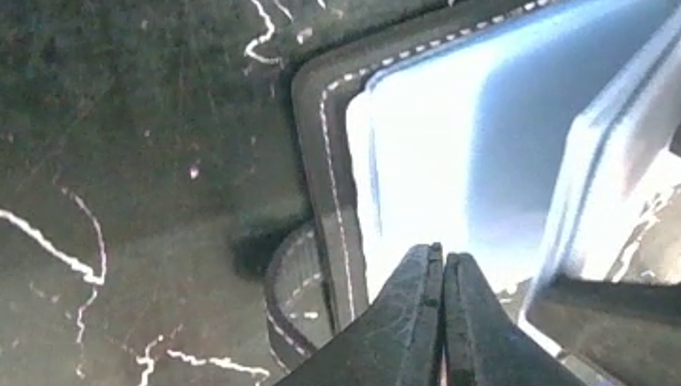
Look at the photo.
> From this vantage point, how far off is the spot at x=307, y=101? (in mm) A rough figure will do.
Approx. 135 mm
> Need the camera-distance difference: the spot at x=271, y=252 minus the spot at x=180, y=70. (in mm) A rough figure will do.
Approx. 46 mm
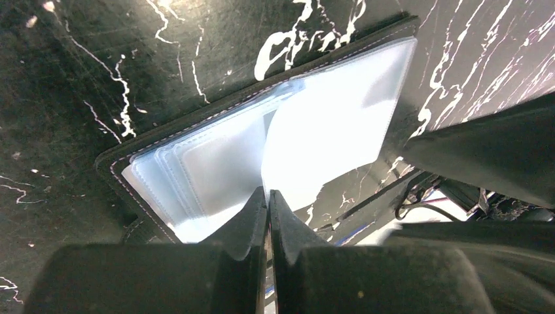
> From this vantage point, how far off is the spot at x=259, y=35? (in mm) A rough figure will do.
Approx. 100 mm
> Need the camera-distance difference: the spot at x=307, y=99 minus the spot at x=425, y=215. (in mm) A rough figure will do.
Approx. -312 mm
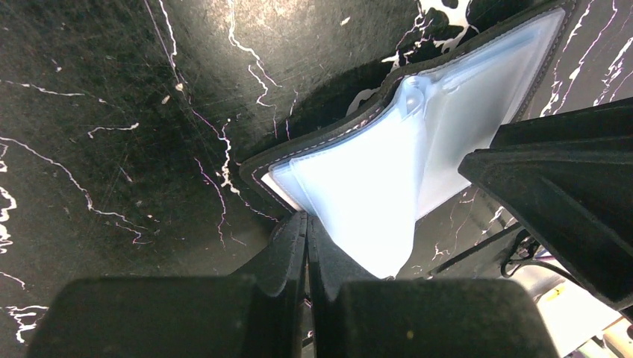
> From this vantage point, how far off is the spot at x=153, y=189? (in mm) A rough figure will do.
Approx. 109 mm
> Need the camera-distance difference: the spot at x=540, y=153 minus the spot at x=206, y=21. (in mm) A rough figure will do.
Approx. 44 mm
